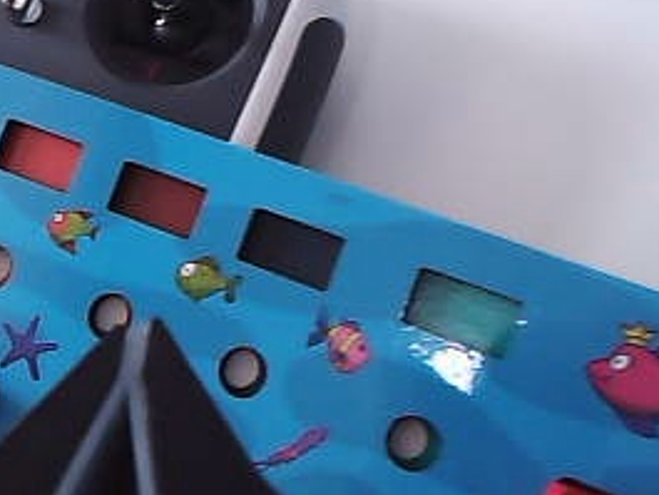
Question: From the camera's point of view, is the spot at pixel (530, 18) more than 0.8 m away? True or false?
Answer: False

Question: From the camera's point of view, is the spot at pixel (356, 88) more than 0.2 m away? True or false?
Answer: True

Question: From the camera's point of view, is the spot at pixel (292, 128) more than 0.2 m away? True or false?
Answer: True

Question: From the camera's point of view, is the spot at pixel (441, 138) more than 0.3 m away? True or false?
Answer: True

Question: From the camera's point of view, is the spot at pixel (140, 401) more than 0.04 m away? True or false?
Answer: True

